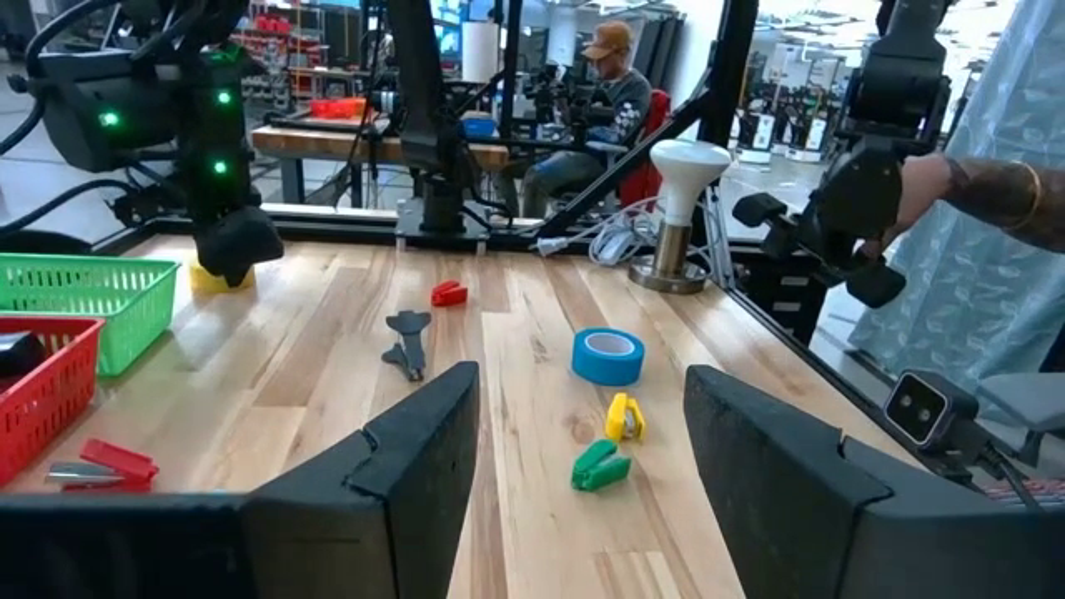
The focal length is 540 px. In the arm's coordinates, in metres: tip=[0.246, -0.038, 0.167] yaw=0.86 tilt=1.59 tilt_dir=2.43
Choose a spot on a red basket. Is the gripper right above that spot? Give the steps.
Red basket: at (45, 400)
Going straight down, the gripper lands: below the image
Offset right in the image ≈ -0.291 m
Offset up in the image ≈ 0.182 m
Image right, in the arm's axes = (cos(yaw), sin(yaw)) = (cos(0.86), sin(0.86)) = (0.652, 0.758)
Image up, in the arm's axes = (-sin(yaw), cos(yaw)) = (-0.758, 0.652)
Move = offset right × image right + offset up × image up = -0.291 × (0.652, 0.758) + 0.182 × (-0.758, 0.652) = (-0.328, -0.102) m
Goal = tip + move = (0.246, -0.038) + (-0.328, -0.102) = (-0.082, -0.140) m
Distance to move = √((-0.328)² + (-0.102)²) = 0.343 m
Lined up (within 0.02 m)? 0.343 ≥ 0.02, so no
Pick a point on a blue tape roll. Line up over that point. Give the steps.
Blue tape roll: at (608, 350)
Going straight down, the gripper lands: below the image
Offset right in the image ≈ 0.064 m
Offset up in the image ≈ 0.339 m
Image right, in the arm's axes = (cos(yaw), sin(yaw)) = (cos(0.86), sin(0.86)) = (0.652, 0.758)
Image up, in the arm's axes = (-sin(yaw), cos(yaw)) = (-0.758, 0.652)
Move = offset right × image right + offset up × image up = 0.064 × (0.652, 0.758) + 0.339 × (-0.758, 0.652) = (-0.215, 0.270) m
Goal = tip + move = (0.246, -0.038) + (-0.215, 0.270) = (0.031, 0.232) m
Distance to move = √((-0.215)² + 0.270²) = 0.345 m
Lined up already (within 0.02 m)? 0.345 ≥ 0.02, so no
